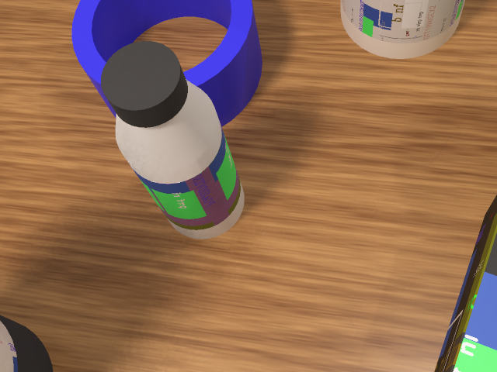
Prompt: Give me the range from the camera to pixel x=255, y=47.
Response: 35.1 centimeters

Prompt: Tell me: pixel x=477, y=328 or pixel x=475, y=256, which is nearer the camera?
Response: pixel x=477, y=328

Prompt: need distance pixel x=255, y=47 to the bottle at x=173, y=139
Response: 11.9 centimeters

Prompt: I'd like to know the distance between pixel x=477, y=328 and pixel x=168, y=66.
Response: 15.1 centimeters

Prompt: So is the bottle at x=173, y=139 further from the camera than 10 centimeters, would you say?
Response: yes

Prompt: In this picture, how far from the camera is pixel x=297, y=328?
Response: 31.6 centimeters

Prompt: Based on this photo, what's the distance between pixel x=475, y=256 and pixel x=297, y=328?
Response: 9.1 centimeters

